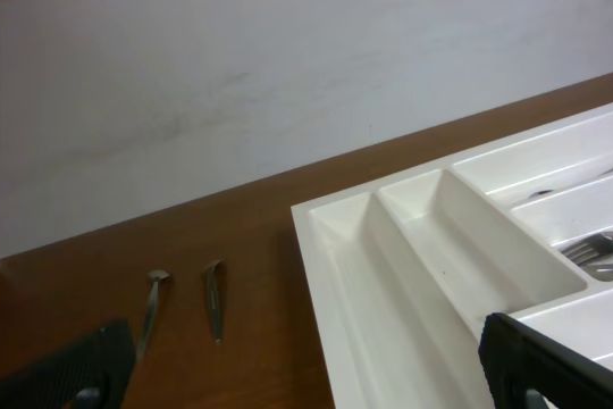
Operator: Quick sanity check: is the fork seen at x=605, y=243 closer than 0.2 metres to the end effector tips? True or false?
Robot: False
